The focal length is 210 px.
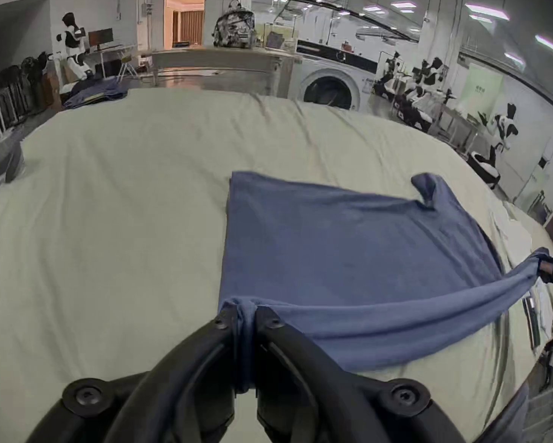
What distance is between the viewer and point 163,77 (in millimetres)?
1035

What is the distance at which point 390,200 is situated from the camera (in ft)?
1.39

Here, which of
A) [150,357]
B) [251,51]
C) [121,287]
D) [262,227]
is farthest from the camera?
[251,51]

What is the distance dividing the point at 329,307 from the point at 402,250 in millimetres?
186

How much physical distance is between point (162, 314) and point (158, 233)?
4.39 inches

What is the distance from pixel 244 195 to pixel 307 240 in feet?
0.40

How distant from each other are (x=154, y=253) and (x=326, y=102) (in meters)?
1.50

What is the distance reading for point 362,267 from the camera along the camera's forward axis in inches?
11.83

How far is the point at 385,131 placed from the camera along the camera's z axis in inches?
29.49

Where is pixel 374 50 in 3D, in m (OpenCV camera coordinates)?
(3.431, -5.402, 5.092)

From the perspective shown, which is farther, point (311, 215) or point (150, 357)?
point (311, 215)

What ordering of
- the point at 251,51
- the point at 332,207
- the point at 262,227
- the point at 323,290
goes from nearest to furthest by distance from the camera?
1. the point at 323,290
2. the point at 262,227
3. the point at 332,207
4. the point at 251,51

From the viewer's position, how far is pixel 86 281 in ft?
0.59

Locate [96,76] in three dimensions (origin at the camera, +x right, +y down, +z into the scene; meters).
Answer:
(-2.693, -2.290, 1.981)

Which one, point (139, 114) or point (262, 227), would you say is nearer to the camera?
point (262, 227)

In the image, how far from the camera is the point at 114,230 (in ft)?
0.78

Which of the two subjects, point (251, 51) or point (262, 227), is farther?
point (251, 51)

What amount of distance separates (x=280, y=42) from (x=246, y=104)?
5524mm

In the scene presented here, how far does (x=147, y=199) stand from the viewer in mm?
288

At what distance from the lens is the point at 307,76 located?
1185mm

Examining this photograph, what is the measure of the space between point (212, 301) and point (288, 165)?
308 millimetres

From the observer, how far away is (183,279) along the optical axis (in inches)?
8.95

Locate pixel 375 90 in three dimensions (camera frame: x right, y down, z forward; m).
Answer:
(3.193, -3.926, 5.425)
